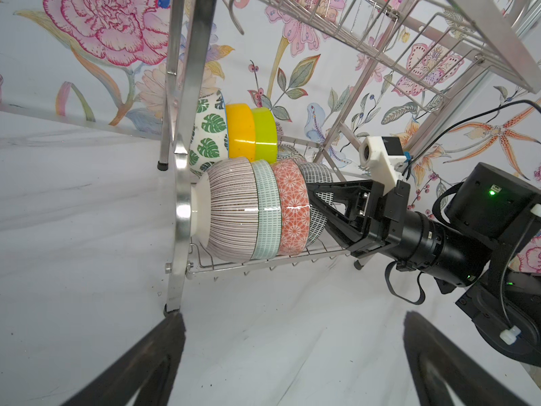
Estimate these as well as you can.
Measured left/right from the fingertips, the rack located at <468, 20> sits 4.2 in right.
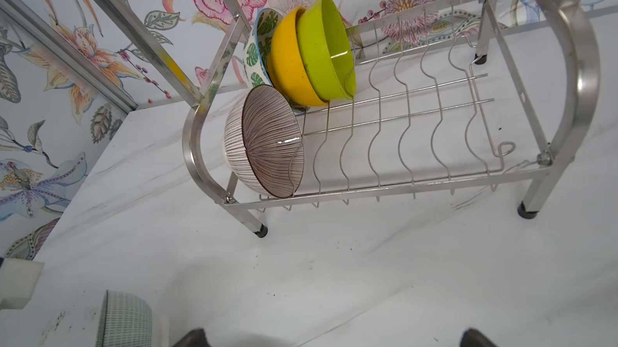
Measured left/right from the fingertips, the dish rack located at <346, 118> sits 1.2 in right.
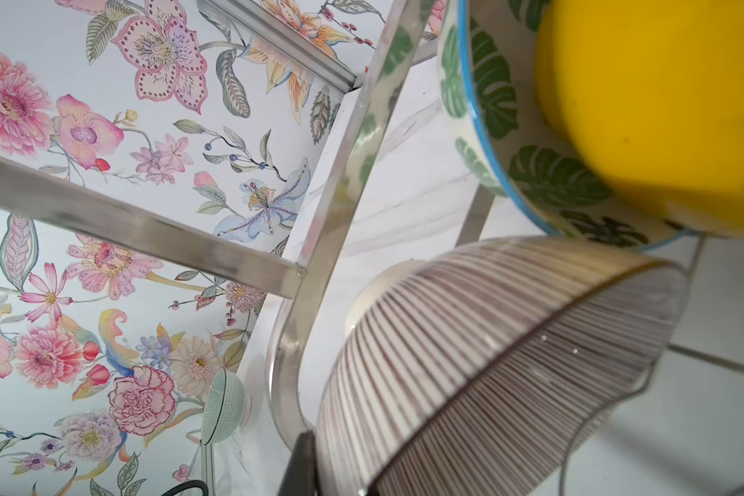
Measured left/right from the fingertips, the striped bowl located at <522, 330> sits 1.4 in right.
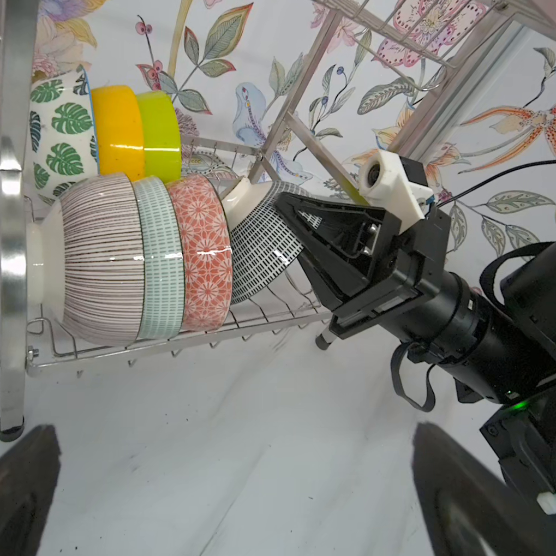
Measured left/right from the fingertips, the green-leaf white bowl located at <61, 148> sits 4.9 in left.
